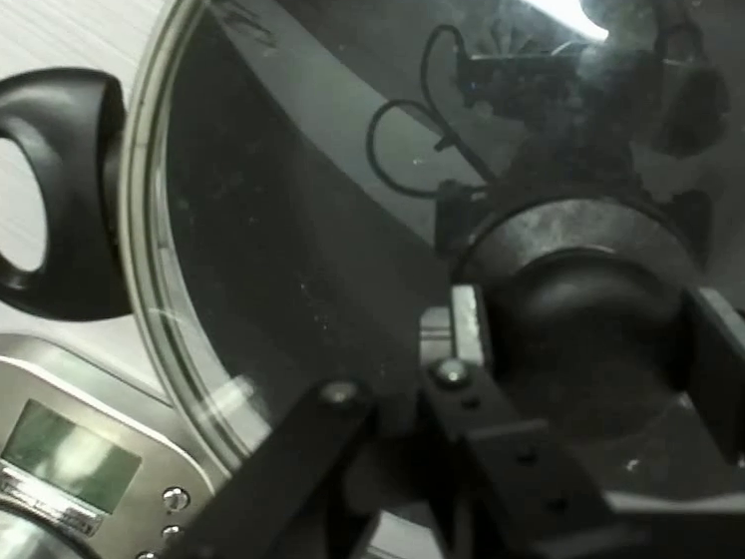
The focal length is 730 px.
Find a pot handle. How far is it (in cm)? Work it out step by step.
Location: (52, 109)
Endpoints: (25, 73), (32, 313)
Span in the image = √((32 − 25)² + (313 − 73)²) = 240 px
Physical span ≈ 7.6 cm
Distance from the camera = focal length × physical span ÷ span in the image = 730 × 7.6 ÷ 240 = 23.1 cm
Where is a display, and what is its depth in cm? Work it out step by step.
Location: (57, 451)
Endpoints: (14, 428), (126, 487)
Span in the image = √((126 − 14)² + (487 − 428)²) = 127 px
Physical span ≈ 6.1 cm
Distance from the camera = focal length × physical span ÷ span in the image = 730 × 6.1 ÷ 127 = 35.1 cm
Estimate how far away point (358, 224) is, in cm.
21.2
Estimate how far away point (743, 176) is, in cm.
19.8
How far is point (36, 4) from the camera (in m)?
0.308
